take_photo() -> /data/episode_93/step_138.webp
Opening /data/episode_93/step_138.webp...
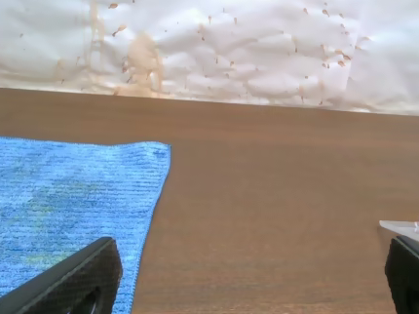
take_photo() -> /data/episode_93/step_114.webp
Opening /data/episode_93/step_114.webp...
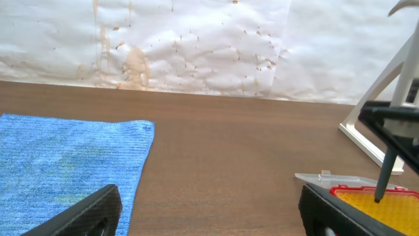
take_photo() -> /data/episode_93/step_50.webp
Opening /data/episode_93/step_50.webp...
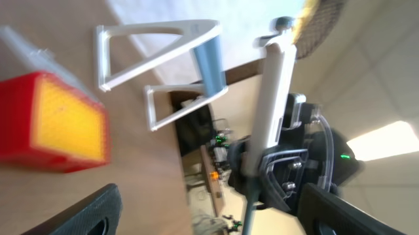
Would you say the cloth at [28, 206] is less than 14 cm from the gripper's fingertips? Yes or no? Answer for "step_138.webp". no
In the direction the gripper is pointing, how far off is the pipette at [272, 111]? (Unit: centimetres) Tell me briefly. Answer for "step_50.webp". Approx. 14.3 cm.
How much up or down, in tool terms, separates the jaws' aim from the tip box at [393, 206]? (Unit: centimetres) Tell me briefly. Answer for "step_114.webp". 13.6 cm down in the wrist view.
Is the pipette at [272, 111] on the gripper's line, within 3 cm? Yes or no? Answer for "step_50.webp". no
